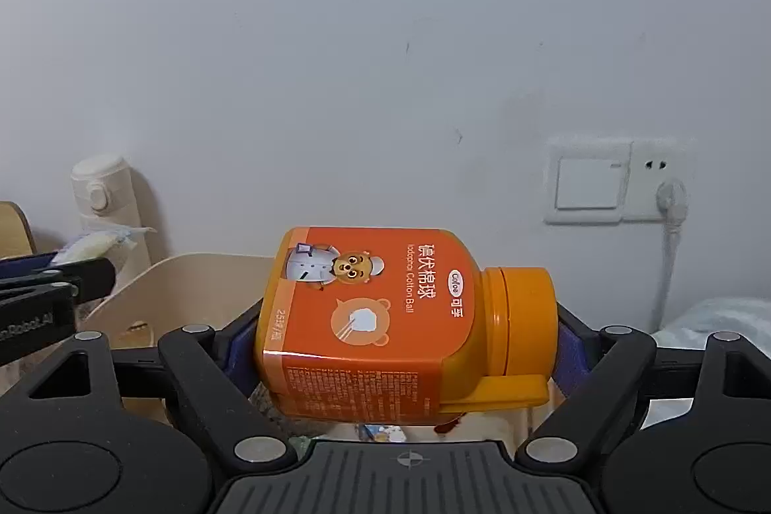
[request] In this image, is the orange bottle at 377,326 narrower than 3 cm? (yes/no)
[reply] No.
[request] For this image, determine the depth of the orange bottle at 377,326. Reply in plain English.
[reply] The distance between the lens and the orange bottle at 377,326 is 4.2 in.
